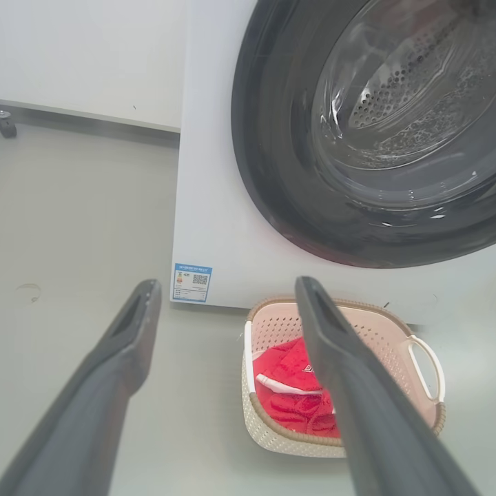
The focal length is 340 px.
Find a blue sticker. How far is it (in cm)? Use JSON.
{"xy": [190, 274], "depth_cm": 64.1}
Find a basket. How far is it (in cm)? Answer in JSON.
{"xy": [273, 328], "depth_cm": 63.6}
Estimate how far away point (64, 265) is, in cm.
75.8
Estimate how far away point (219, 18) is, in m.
0.339
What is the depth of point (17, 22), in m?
0.891
